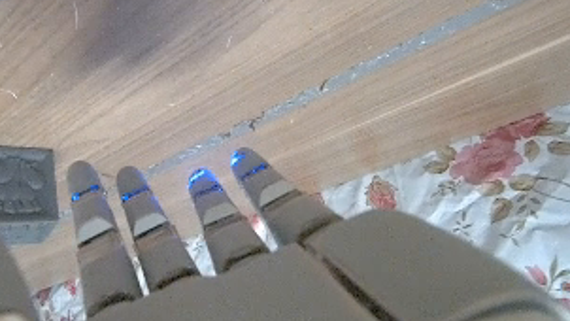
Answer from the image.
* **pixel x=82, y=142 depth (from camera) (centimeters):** 28.9
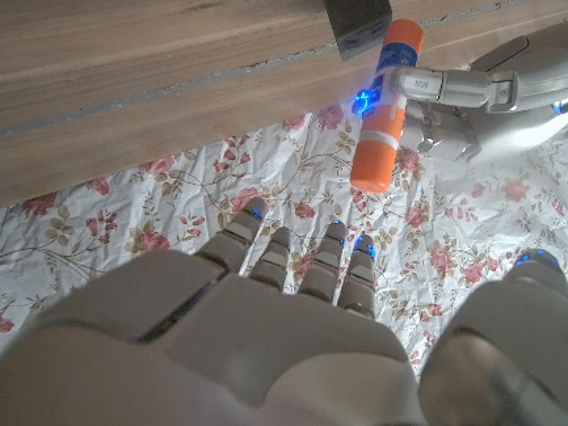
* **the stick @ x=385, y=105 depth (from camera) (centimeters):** 15.6
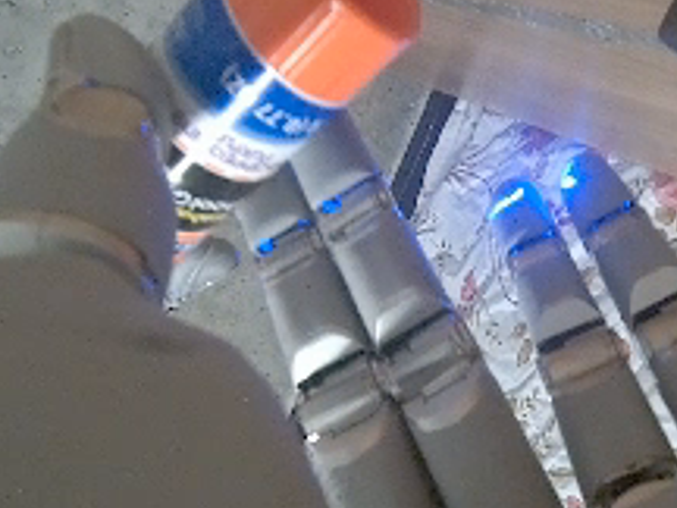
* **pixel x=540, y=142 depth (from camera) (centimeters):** 74.4
